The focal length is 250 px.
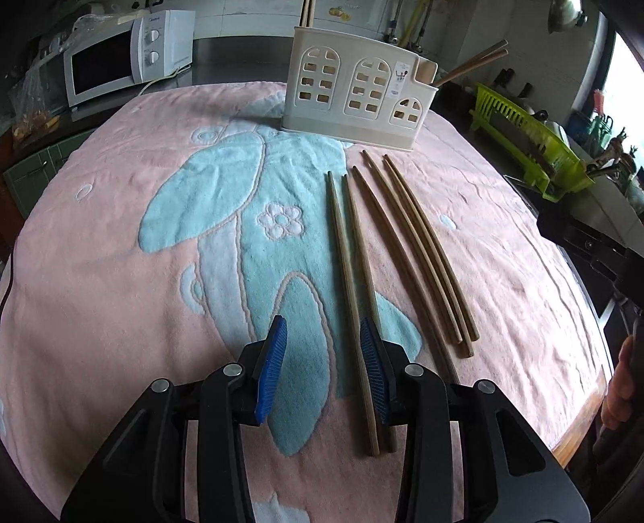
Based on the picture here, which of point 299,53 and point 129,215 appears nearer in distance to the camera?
point 129,215

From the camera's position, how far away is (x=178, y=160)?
21.7 cm

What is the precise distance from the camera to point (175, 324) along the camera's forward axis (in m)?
0.127

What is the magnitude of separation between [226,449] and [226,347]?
9.0cm

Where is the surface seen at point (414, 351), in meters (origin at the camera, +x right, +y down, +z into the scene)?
(0.060, 0.060, 0.149)

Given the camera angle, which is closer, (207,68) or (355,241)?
(355,241)

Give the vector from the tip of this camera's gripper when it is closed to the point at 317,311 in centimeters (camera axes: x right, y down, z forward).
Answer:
(-0.4, -0.3, 2.4)

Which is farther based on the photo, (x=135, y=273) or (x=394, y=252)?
(x=394, y=252)

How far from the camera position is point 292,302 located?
155mm

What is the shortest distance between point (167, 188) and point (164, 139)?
115mm

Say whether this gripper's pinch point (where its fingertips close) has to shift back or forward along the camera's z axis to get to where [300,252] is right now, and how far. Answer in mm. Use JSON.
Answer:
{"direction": "forward", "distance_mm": 48}

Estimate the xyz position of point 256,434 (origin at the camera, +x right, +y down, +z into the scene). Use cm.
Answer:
(-3.5, 9.1, 10.3)

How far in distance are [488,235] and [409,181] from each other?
115 mm

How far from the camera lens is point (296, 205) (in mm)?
208

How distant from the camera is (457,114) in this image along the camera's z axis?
80.0cm

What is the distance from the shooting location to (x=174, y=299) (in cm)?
13.6

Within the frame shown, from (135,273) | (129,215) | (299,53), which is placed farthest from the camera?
(299,53)

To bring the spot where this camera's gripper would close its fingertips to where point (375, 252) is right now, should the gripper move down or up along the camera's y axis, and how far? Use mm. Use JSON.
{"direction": "up", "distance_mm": 41}

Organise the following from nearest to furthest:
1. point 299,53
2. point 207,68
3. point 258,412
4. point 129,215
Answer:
point 258,412, point 129,215, point 299,53, point 207,68

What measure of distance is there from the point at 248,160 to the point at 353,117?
0.145 metres

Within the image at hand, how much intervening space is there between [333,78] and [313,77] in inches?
0.91

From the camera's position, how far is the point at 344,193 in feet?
0.758

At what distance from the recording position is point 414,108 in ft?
0.886

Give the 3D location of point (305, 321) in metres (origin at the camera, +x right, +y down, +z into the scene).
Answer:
(-0.012, 0.037, 0.149)

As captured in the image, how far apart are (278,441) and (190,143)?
0.997 feet

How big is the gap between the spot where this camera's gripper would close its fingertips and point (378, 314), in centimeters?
4.2

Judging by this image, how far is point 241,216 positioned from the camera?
0.189 m
